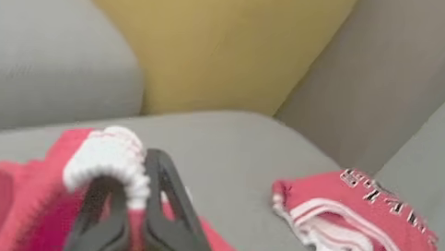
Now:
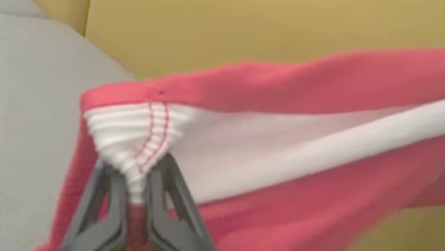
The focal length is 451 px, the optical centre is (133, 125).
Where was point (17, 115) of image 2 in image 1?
out of view
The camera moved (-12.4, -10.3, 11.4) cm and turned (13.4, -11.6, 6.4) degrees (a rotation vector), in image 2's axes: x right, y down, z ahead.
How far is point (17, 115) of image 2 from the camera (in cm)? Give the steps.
Match in image 1: out of view, so can't triangulate
Depth ~ 70.7 cm
